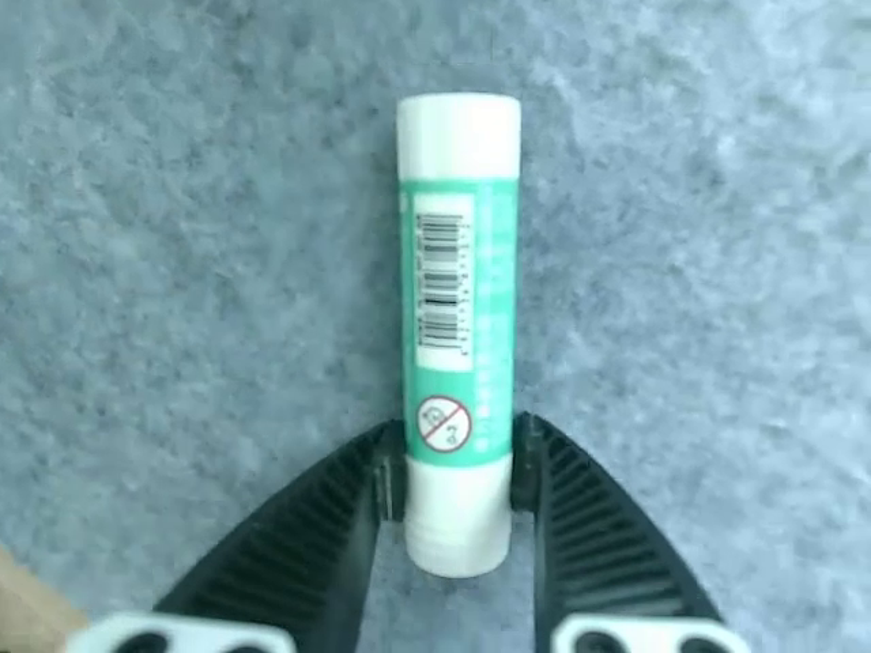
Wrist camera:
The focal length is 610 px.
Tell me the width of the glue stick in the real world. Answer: About 18 millimetres.
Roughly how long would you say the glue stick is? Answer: Roughly 82 millimetres at its longest.
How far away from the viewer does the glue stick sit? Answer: 92 millimetres or so.
